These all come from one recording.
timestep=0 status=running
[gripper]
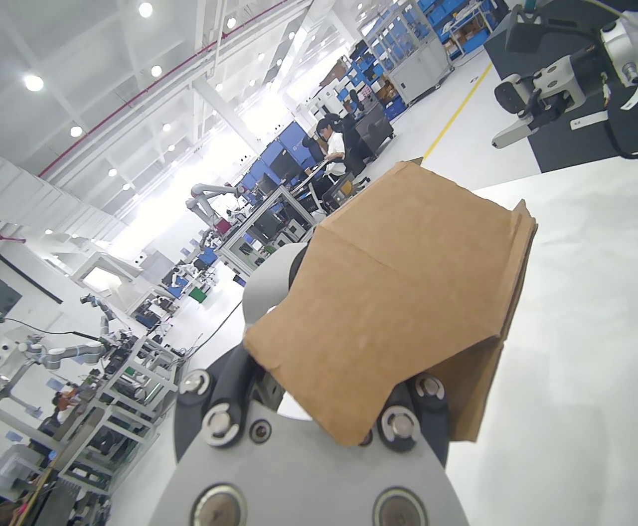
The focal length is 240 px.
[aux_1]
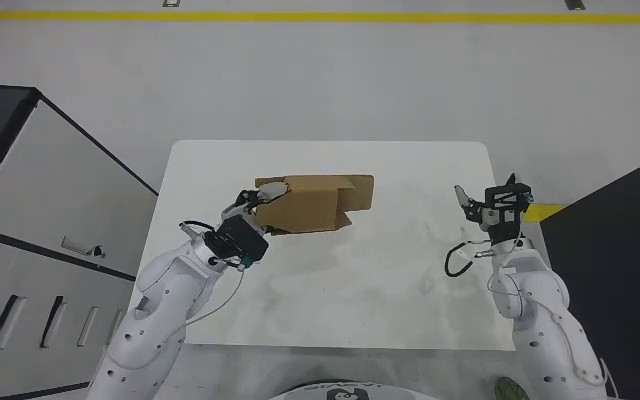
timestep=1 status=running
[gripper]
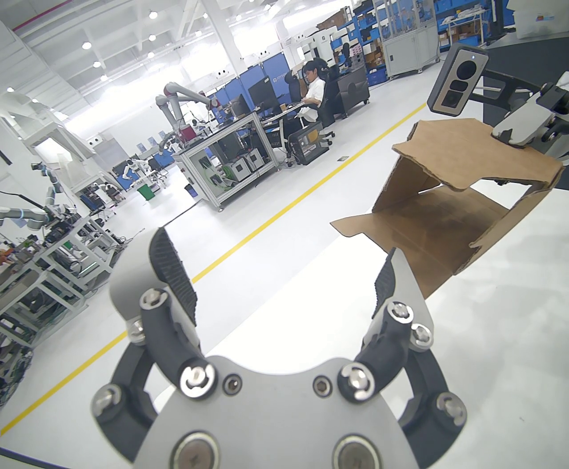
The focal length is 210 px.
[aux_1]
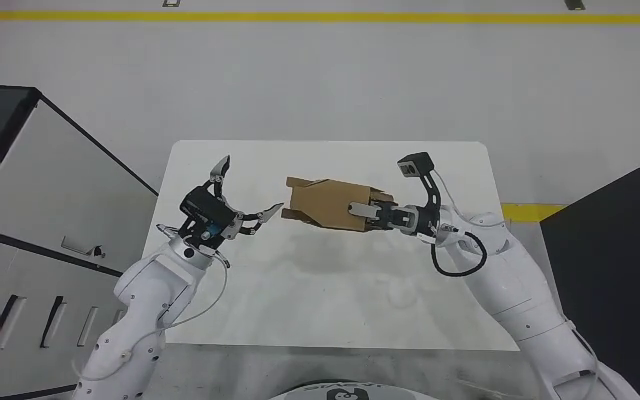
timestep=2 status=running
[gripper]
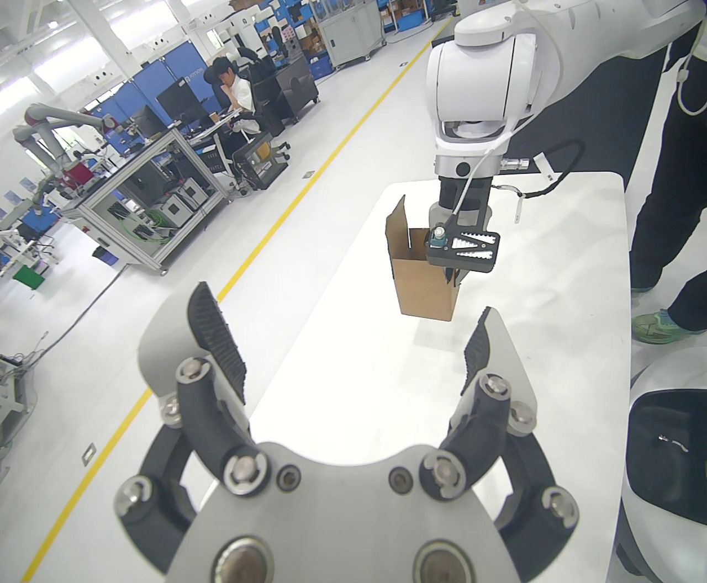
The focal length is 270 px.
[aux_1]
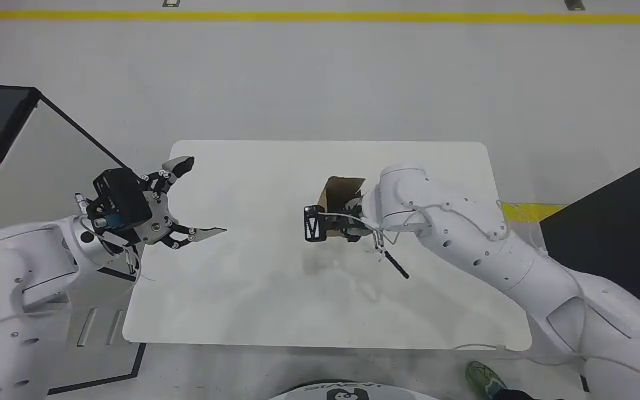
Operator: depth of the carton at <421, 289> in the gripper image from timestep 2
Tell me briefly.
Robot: Roughly 1.3 feet from the viewpoint.
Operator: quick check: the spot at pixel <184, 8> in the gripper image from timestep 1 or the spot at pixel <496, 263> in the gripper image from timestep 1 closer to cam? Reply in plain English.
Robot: Looks like the spot at pixel <496, 263> in the gripper image from timestep 1.
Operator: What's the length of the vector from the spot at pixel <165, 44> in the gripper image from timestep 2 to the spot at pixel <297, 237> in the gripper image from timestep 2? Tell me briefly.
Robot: Straight line: 24.0 feet.
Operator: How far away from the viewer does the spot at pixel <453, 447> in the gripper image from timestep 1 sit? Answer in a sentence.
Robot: I'd say 0.8 feet.
